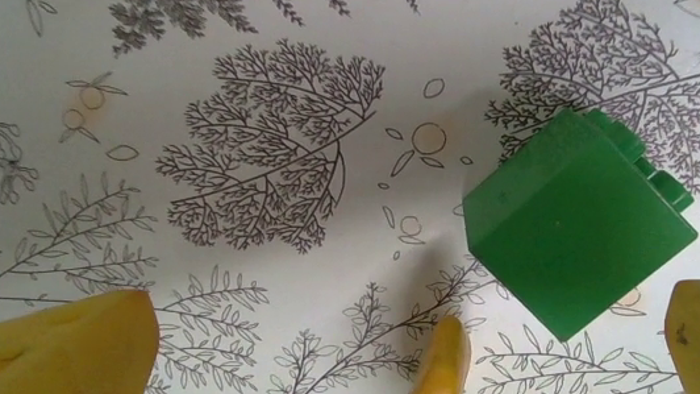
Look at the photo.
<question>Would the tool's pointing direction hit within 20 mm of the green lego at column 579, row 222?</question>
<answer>No</answer>
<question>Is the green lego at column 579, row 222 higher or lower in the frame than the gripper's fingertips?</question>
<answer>Higher</answer>
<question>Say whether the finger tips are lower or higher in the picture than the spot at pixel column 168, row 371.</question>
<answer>Higher</answer>
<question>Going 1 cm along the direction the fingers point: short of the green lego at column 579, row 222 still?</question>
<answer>Yes</answer>
